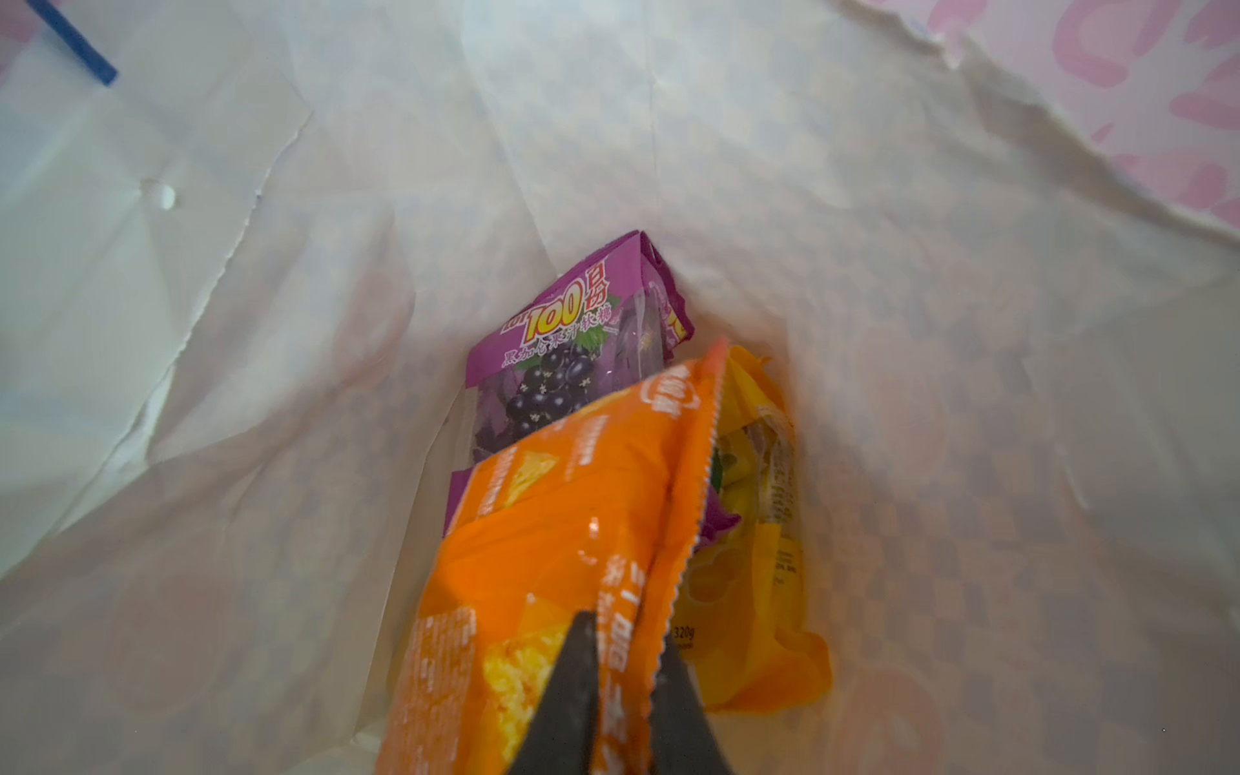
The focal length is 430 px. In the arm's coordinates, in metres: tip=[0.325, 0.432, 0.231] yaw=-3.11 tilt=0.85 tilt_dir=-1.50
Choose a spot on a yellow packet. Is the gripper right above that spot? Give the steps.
Yellow packet: at (757, 604)
Spot straight below the gripper: (611, 637)
Offset right in the image ~ 0.053 m
Offset up in the image ~ 0.001 m
Image right, in the arm's axes = (cos(yaw), sin(yaw)) = (cos(-3.11), sin(-3.11)) = (-1.000, -0.032)
Image up, in the arm's axes = (-sin(yaw), cos(yaw)) = (0.032, -1.000)
Move = offset right * image right + offset up * image up = 0.053 * (-1.000, -0.032) + 0.001 * (0.032, -1.000) = (-0.053, -0.003) m
New position = tip + move = (0.325, 0.432) + (-0.053, -0.003) = (0.272, 0.429) m
Distance to move = sqrt((-0.053)**2 + (-0.003)**2) = 0.053 m
Lined up (within 0.02 m)? 0.053 >= 0.02, so no
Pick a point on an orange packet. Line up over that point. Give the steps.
Orange packet: at (557, 537)
Spot straight below the gripper: (611, 637)
Offset right in the image ~ -0.013 m
Offset up in the image ~ 0.019 m
Image right, in the arm's axes = (cos(yaw), sin(yaw)) = (cos(-3.11), sin(-3.11)) = (-1.000, -0.032)
Image up, in the arm's axes = (-sin(yaw), cos(yaw)) = (0.032, -1.000)
Move = offset right * image right + offset up * image up = -0.013 * (-1.000, -0.032) + 0.019 * (0.032, -1.000) = (0.014, -0.019) m
New position = tip + move = (0.325, 0.432) + (0.014, -0.019) = (0.339, 0.413) m
Distance to move = sqrt(0.014**2 + (-0.019)**2) = 0.024 m
Lined up already (within 0.02 m)? 0.024 >= 0.02, so no
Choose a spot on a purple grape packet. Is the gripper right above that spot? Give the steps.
Purple grape packet: at (570, 349)
Spot straight below the gripper: (611, 637)
Offset right in the image ~ -0.025 m
Offset up in the image ~ 0.113 m
Image right, in the arm's axes = (cos(yaw), sin(yaw)) = (cos(-3.11), sin(-3.11)) = (-1.000, -0.032)
Image up, in the arm's axes = (-sin(yaw), cos(yaw)) = (0.032, -1.000)
Move = offset right * image right + offset up * image up = -0.025 * (-1.000, -0.032) + 0.113 * (0.032, -1.000) = (0.029, -0.112) m
New position = tip + move = (0.325, 0.432) + (0.029, -0.112) = (0.354, 0.320) m
Distance to move = sqrt(0.029**2 + (-0.112)**2) = 0.116 m
Lined up (within 0.02 m)? 0.116 >= 0.02, so no
